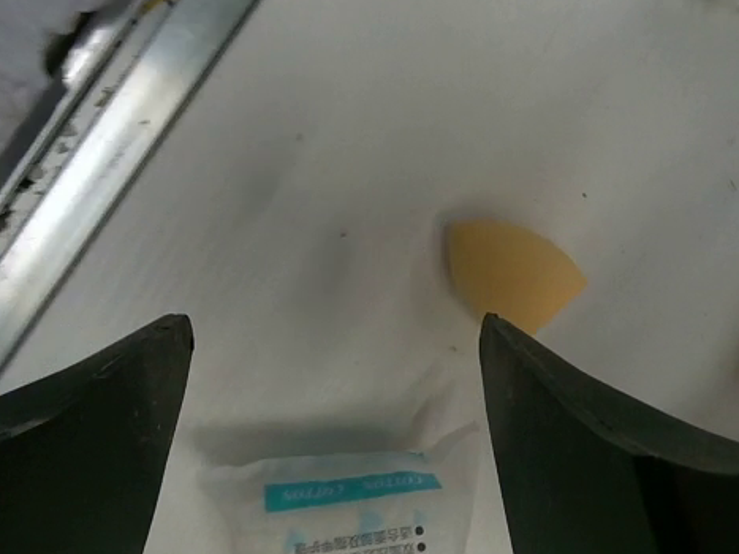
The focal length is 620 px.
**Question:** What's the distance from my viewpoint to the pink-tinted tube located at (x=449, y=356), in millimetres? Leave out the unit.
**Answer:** Can't see any pink-tinted tube.

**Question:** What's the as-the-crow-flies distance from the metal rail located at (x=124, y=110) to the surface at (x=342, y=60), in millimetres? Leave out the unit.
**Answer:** 75

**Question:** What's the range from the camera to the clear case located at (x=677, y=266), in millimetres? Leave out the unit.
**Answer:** Can't see any clear case.

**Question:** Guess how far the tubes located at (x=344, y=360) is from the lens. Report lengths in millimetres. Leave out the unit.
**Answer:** Tubes not visible.

